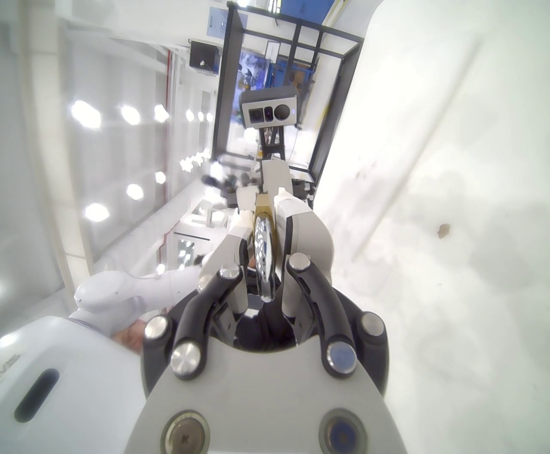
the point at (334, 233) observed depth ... 0.42 m
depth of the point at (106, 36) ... 2.69 m
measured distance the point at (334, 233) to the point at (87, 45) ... 4.06 m
